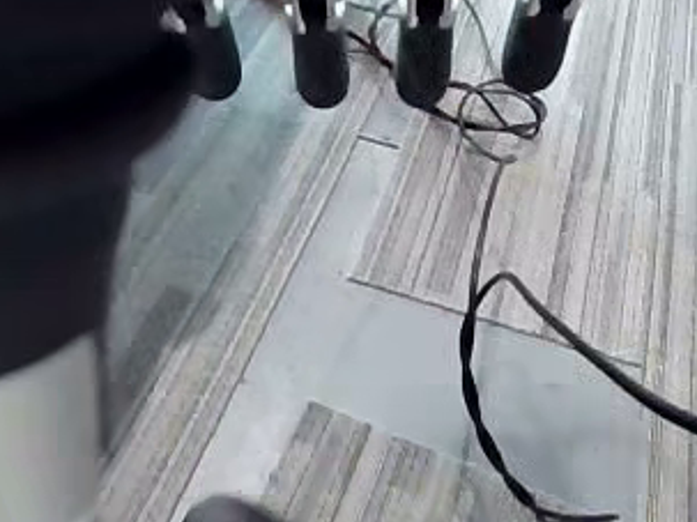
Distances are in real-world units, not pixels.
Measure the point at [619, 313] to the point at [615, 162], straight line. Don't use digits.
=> nineteen centimetres
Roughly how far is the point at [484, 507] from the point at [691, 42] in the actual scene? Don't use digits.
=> sixty centimetres
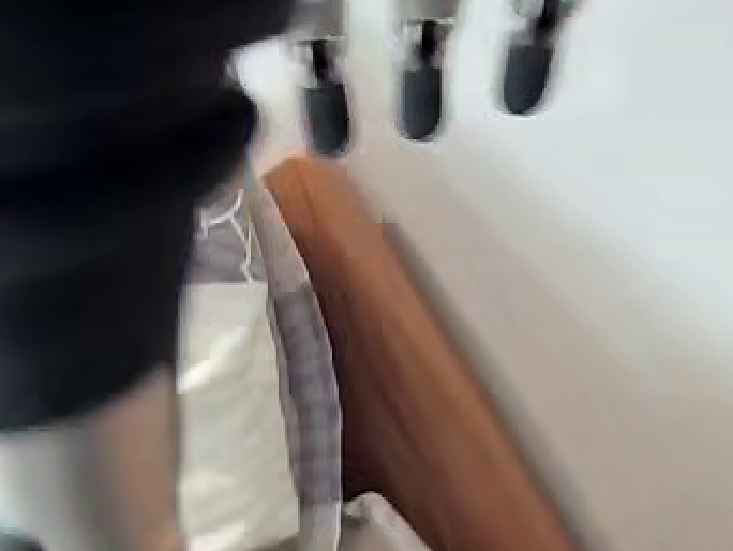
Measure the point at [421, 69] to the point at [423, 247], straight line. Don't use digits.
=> forty-two centimetres
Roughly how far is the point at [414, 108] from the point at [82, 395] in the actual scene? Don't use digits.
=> fifteen centimetres
